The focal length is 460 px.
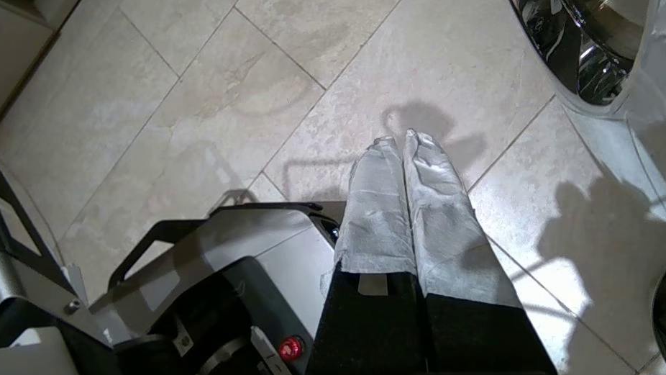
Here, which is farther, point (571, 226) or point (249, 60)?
point (249, 60)

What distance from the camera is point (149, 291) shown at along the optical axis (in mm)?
711

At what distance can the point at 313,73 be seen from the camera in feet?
3.095

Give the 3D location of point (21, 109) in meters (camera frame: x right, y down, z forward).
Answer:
(-0.941, -0.239, 1.454)

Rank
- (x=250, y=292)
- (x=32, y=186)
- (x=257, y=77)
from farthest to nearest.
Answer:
(x=32, y=186) → (x=257, y=77) → (x=250, y=292)

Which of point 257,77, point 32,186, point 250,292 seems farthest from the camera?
point 32,186

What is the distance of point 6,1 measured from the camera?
4.273 feet

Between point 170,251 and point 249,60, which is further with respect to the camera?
point 249,60

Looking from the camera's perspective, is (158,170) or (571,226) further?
(158,170)

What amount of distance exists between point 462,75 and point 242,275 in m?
0.493

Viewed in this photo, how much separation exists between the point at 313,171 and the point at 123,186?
542 mm

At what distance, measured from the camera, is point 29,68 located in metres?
1.444

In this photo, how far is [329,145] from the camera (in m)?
0.902

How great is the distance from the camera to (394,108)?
847mm

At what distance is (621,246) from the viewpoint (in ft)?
2.125

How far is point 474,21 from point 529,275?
0.442 meters

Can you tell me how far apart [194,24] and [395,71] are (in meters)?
0.558

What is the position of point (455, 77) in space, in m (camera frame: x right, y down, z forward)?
(0.215, -0.195, 0.802)

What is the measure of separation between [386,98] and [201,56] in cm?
49.9

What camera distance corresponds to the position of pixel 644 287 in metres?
0.628

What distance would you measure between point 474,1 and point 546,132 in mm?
274

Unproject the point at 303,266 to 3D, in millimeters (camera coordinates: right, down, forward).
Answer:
(-36, 96, 585)

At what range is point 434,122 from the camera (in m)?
0.809
